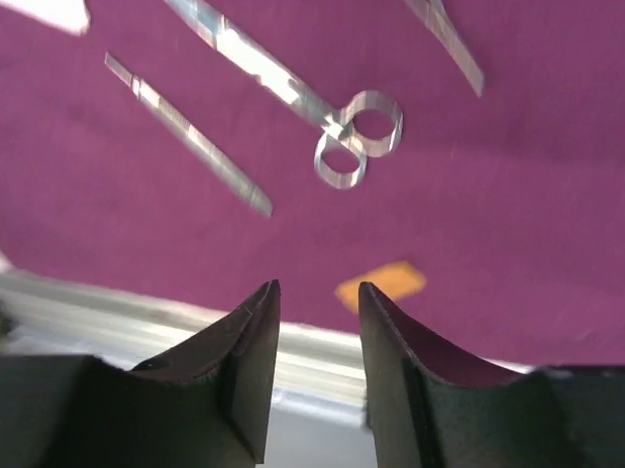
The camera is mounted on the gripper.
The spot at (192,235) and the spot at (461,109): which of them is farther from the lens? The spot at (192,235).
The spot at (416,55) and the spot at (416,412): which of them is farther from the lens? The spot at (416,55).
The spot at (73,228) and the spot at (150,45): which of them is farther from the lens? The spot at (73,228).
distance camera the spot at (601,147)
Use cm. 16.9cm.
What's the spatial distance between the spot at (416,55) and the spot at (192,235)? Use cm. 18.6cm.
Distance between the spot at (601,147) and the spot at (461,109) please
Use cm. 6.2cm.
